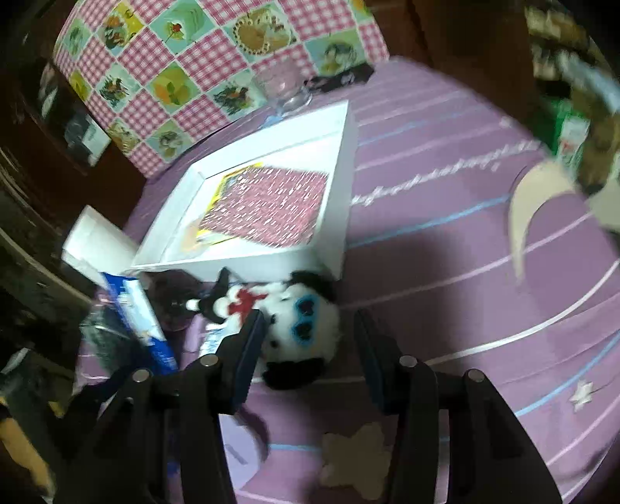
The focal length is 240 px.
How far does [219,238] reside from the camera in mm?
238

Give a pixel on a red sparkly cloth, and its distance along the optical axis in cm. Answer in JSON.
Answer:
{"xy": [267, 209], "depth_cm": 19.1}

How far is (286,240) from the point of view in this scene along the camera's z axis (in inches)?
6.80

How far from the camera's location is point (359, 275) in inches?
6.00

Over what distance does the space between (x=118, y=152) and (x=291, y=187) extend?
736mm

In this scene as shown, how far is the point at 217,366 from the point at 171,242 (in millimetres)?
290

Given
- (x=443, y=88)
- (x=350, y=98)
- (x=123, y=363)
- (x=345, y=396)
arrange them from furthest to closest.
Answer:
(x=350, y=98) → (x=443, y=88) → (x=123, y=363) → (x=345, y=396)

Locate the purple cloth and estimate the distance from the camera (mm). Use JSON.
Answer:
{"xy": [446, 240], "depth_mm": 135}

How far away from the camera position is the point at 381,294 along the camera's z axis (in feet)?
0.454

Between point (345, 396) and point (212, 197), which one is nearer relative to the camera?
point (345, 396)

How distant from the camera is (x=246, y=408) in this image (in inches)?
5.26

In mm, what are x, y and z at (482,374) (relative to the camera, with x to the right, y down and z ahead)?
(63, 43, 60)

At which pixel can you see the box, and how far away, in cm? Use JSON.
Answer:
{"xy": [351, 155], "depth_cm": 20.3}

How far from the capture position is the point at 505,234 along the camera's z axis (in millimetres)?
115

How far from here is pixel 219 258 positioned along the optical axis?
0.161 meters

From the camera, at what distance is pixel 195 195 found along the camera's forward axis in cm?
35.1

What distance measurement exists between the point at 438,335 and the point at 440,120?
0.719 feet

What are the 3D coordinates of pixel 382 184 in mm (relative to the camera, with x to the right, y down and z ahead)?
(62, -59, 185)

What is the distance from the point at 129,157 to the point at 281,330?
30.44 inches

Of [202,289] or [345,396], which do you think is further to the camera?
[202,289]
